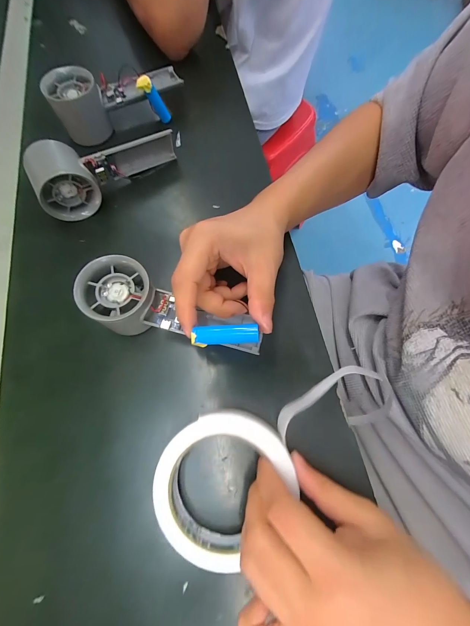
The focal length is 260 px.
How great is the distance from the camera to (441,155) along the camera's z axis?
0.786 ft

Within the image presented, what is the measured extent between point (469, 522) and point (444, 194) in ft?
1.202

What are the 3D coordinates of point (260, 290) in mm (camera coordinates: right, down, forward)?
(20, -17, 201)

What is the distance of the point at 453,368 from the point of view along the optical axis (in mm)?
261

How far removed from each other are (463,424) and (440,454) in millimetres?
42

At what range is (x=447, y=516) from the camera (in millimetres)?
310

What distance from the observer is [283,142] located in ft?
2.331

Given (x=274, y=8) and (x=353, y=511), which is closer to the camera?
(x=353, y=511)

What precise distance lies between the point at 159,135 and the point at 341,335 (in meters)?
0.354

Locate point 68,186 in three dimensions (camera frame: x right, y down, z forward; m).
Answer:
(-0.172, -0.130, 0.268)

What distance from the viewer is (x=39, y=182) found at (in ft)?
0.831

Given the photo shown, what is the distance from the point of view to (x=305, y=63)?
557 mm

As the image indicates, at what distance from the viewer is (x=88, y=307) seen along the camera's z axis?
20.7cm

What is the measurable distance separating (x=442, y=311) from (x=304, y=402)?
18.5 cm

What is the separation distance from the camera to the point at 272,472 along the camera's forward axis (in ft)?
0.581

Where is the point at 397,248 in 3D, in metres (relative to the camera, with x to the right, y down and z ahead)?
(0.698, -0.275, 1.106)

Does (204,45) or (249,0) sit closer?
(204,45)

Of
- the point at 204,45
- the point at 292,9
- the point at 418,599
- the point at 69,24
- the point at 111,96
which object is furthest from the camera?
the point at 292,9

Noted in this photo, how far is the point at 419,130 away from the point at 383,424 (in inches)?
12.87

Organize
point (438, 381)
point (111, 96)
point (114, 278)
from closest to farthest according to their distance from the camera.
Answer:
point (114, 278), point (438, 381), point (111, 96)

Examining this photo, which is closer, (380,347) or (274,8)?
(380,347)

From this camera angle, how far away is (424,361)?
10.68 inches

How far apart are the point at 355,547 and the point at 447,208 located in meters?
0.275
